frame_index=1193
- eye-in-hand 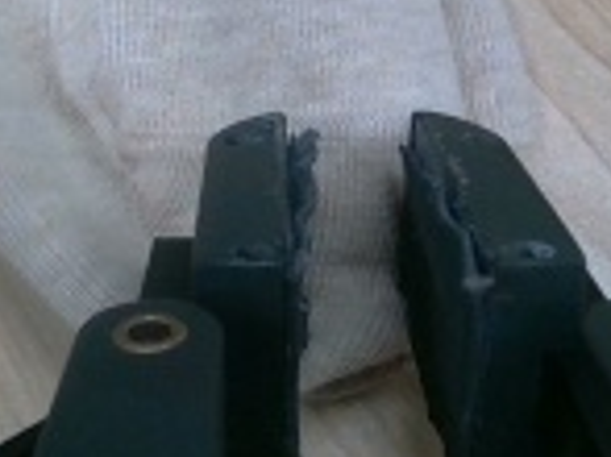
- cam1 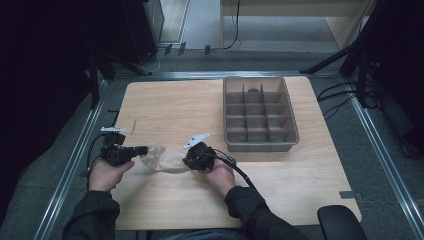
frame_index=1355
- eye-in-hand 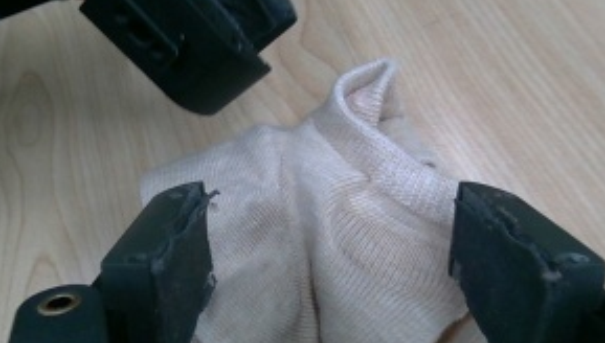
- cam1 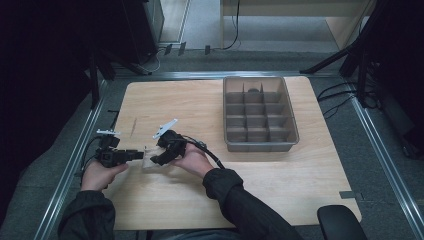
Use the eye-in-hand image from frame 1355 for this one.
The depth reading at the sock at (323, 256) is 9 cm.
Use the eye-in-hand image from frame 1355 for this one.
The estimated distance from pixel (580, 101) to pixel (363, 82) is 9 cm.
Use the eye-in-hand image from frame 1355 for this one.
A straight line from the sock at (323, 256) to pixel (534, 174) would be 9 cm long.
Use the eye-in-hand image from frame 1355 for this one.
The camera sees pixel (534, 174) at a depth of 14 cm.
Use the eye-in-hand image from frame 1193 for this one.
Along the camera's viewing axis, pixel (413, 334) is 9 cm out.
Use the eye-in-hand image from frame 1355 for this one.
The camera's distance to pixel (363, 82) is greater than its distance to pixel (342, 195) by 2 cm.
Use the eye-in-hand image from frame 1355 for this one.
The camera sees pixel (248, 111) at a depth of 17 cm.
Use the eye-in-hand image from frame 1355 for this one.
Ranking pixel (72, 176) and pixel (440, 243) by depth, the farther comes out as pixel (72, 176).
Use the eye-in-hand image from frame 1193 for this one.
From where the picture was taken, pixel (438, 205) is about 8 cm away.
